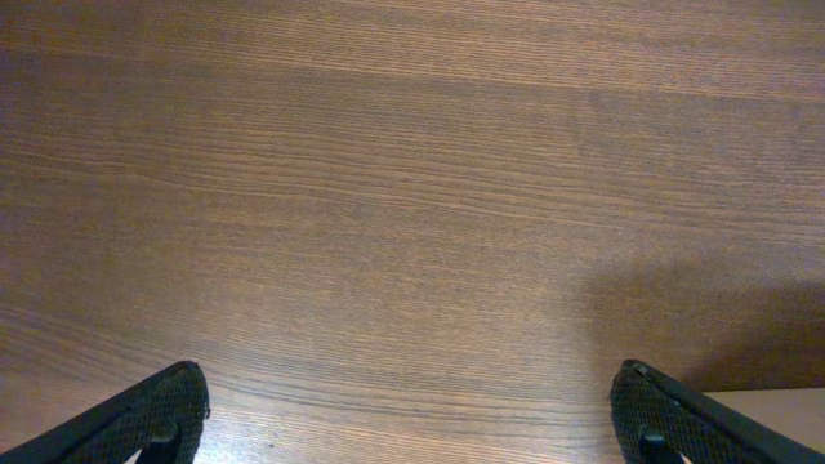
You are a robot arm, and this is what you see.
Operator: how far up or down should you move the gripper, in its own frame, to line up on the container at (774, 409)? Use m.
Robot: 0.176 m down
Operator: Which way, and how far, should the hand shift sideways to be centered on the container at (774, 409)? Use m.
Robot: 0.263 m right
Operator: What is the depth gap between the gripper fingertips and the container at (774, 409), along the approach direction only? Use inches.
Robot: 5.7 in
